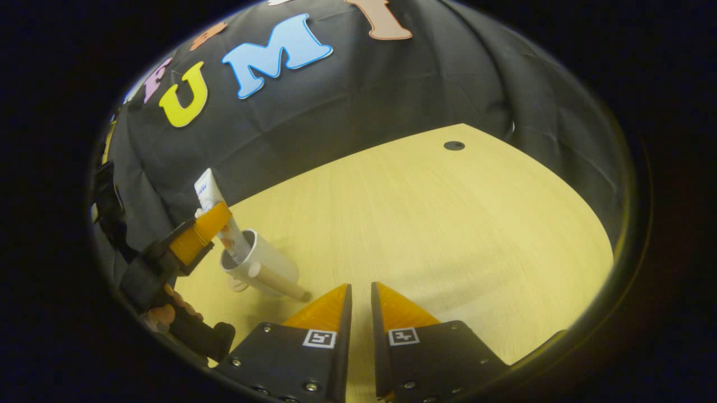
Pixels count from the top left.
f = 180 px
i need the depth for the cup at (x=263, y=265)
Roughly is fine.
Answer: About 7 inches.
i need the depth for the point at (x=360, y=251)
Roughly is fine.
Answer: About 10 inches.
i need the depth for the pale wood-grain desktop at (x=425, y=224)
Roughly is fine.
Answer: About 10 inches.
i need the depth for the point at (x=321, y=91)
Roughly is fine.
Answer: About 17 inches.
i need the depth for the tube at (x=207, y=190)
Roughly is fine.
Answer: About 6 inches.
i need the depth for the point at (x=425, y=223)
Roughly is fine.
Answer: About 10 inches.
